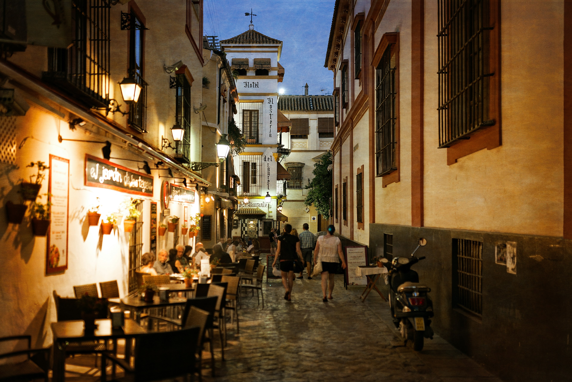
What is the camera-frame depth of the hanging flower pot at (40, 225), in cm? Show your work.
Edge pixels: (31, 221), (50, 221)
Physical size across the view ≈ 20.6 cm
Size in the image = 50 − 31 = 19 px
Focal length ≈ 510 px
Depth = focal length × physical size / size in the image = 510 × 20.6 / 19 = 552.9 cm
